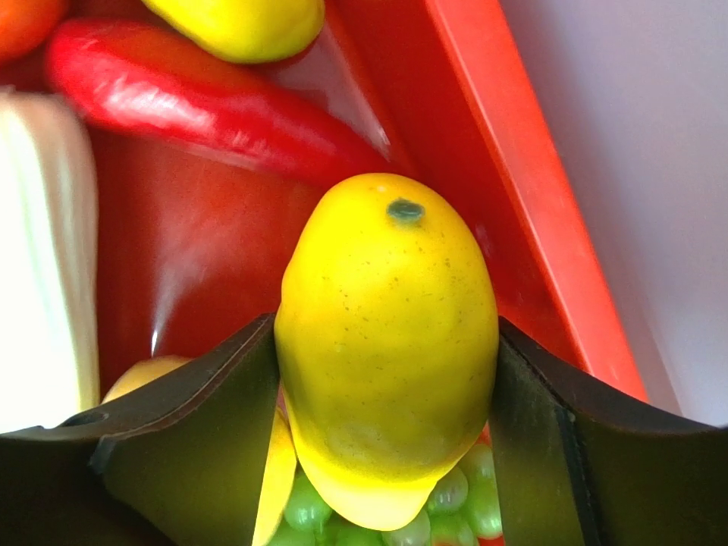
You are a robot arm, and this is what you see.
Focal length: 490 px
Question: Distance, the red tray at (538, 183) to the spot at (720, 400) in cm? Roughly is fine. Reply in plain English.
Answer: Looks like 19 centimeters.

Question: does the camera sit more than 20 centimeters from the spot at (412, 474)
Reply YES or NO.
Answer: NO

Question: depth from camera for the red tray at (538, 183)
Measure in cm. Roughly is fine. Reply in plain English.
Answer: Looks like 11 centimeters.

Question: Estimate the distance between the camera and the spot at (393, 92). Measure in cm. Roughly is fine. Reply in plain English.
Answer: Depth: 14 centimeters.

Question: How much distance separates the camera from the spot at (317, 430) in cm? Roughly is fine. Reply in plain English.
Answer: Estimated at 10 centimeters.

